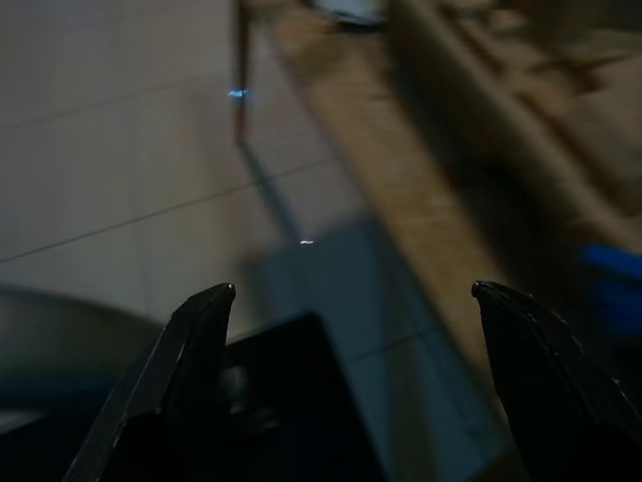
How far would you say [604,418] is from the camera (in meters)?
0.07

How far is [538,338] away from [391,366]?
0.85 m

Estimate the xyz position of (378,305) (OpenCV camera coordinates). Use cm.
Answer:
(13.1, 16.2, 93.8)

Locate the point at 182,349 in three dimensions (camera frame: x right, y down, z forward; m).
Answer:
(-0.026, 0.022, 0.076)

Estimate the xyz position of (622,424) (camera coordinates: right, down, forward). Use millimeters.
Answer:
(49, 30, 65)

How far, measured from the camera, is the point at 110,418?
6.5cm

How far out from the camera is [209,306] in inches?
3.94

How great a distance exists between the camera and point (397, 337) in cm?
90.5

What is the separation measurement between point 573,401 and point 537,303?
0.02 metres

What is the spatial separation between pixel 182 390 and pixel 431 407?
2.889ft

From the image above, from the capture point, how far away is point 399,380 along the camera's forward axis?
86.8cm

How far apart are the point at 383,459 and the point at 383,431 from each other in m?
0.05

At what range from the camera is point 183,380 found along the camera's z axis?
0.241ft

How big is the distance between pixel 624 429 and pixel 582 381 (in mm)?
11

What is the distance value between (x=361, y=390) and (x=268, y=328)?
0.24 metres

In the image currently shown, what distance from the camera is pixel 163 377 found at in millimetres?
70

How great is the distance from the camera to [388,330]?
2.991ft

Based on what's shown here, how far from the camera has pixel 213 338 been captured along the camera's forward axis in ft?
0.29
